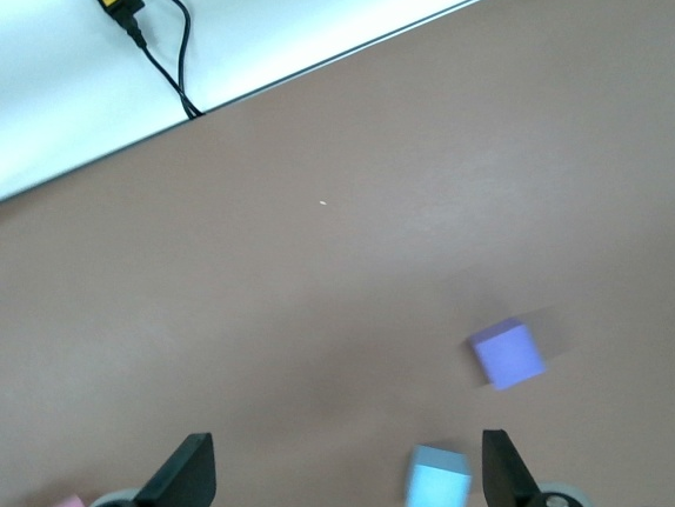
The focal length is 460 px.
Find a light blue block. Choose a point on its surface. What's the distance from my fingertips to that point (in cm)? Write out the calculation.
Where the fingertips would meet: at (349, 439), depth ≈ 16.4 cm
Light blue block: at (440, 472), depth ≈ 53.3 cm
Forward = object depth - fingertip depth = 53.3 - 16.4 = 36.9 cm
Right of the fingertips ≈ 8.3 cm
Down from the fingertips ≈ 17.4 cm
Straight-line distance = √(forward² + right² + down²) = √(36.9² + 8.3² + 17.4²) = 41.6 cm
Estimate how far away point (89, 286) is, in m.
0.61
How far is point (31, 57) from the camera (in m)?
0.58
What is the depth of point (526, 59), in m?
0.56
